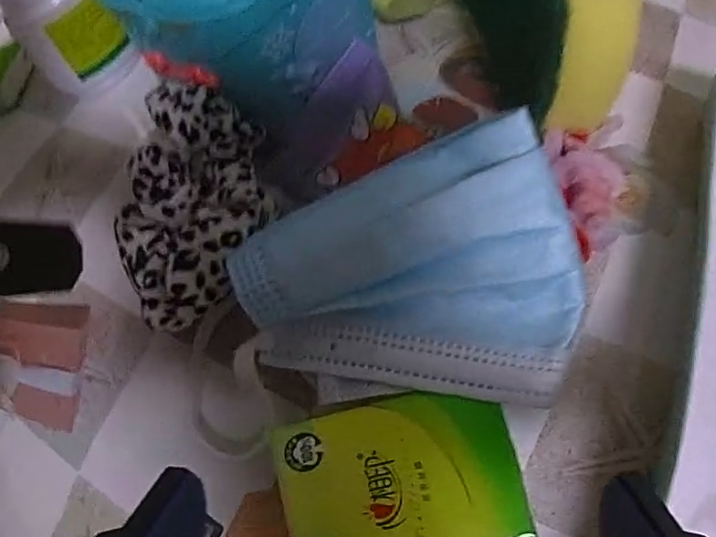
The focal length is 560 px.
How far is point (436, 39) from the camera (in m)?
0.230
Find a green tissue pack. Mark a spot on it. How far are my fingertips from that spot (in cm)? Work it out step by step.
Where the fingertips would meet: pixel (401, 471), depth ~ 12.9 cm
Green tissue pack: pixel (401, 488), depth ~ 13.8 cm
Ahead = object depth - fingertip depth = 13.8 - 12.9 = 0.9 cm
Right of the fingertips ~ 0.0 cm
Down from the fingertips ~ 0.7 cm
Total distance = sqrt(ahead**2 + right**2 + down**2) = sqrt(0.9**2 + 0.0**2 + 0.7**2) = 1.1 cm
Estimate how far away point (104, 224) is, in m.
0.211
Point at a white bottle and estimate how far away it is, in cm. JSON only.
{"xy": [57, 13], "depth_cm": 19.2}
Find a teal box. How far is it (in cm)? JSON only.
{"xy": [249, 4], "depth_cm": 14.1}
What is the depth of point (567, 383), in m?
0.168
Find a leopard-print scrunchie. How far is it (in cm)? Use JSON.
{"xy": [185, 232], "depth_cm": 16.1}
